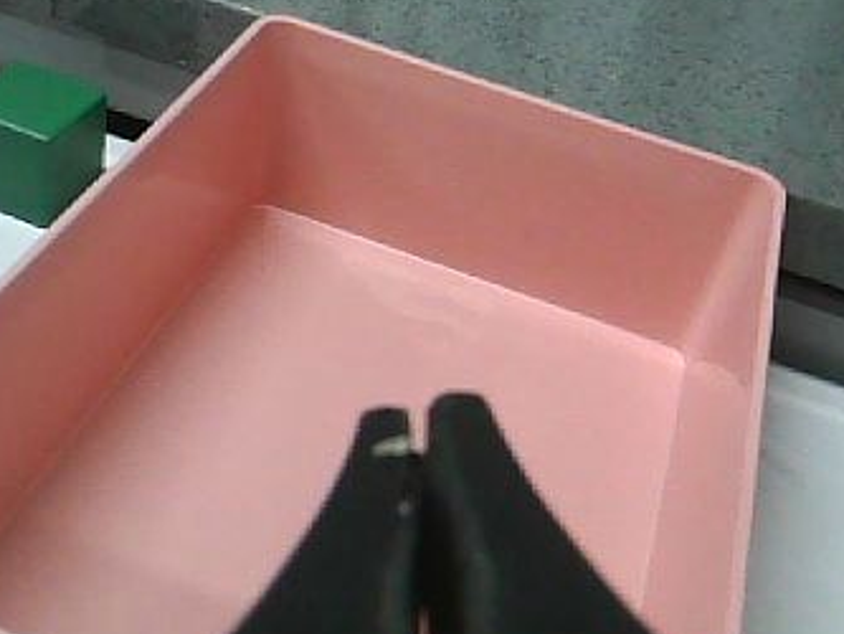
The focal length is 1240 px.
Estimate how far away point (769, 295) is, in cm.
46.7
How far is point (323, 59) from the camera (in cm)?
55.2
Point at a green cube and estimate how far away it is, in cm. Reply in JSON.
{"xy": [31, 128], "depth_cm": 54.6}
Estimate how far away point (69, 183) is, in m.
0.572
